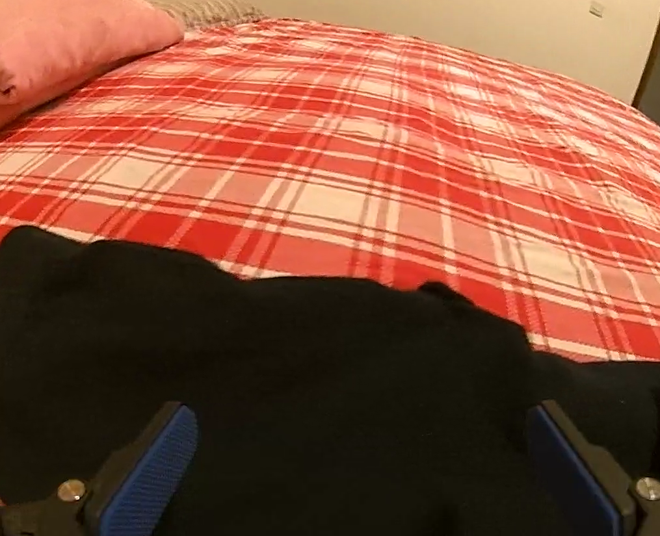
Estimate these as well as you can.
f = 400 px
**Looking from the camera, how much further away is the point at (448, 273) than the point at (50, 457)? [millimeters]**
118 mm

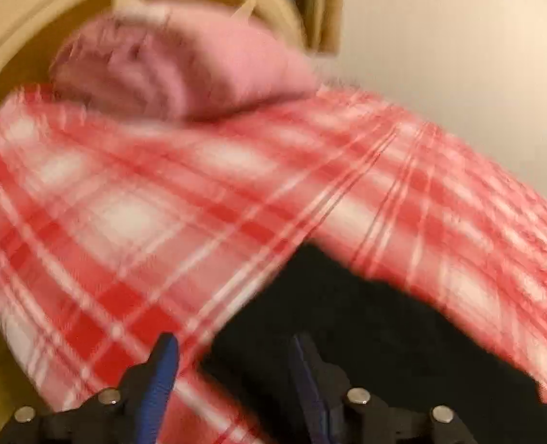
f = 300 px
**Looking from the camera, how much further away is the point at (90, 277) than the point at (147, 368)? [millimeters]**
135 mm

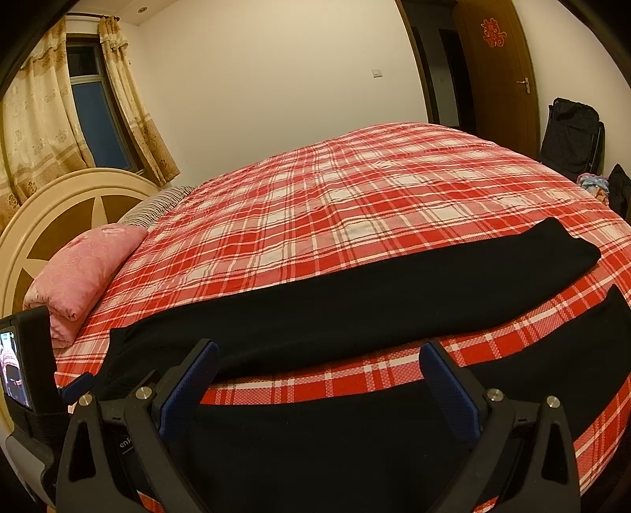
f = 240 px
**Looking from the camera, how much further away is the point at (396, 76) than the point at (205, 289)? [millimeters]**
1247 mm

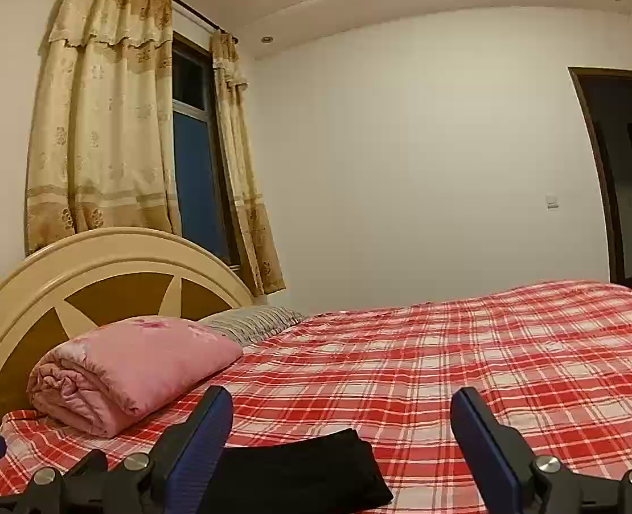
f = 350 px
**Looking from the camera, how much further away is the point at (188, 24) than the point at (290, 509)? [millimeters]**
1565 mm

